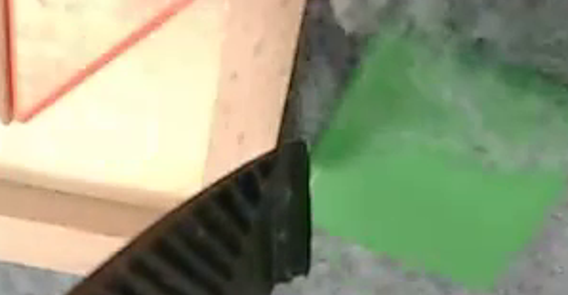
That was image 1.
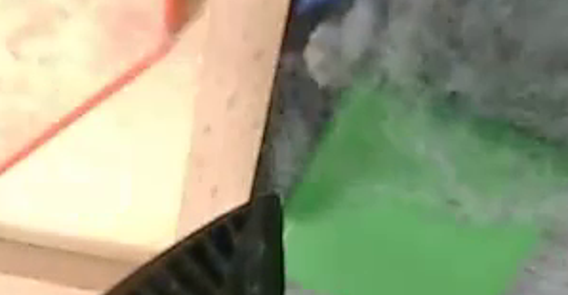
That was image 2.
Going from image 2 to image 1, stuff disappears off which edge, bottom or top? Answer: top
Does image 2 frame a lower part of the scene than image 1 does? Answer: no
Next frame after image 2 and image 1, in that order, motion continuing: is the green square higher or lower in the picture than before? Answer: higher
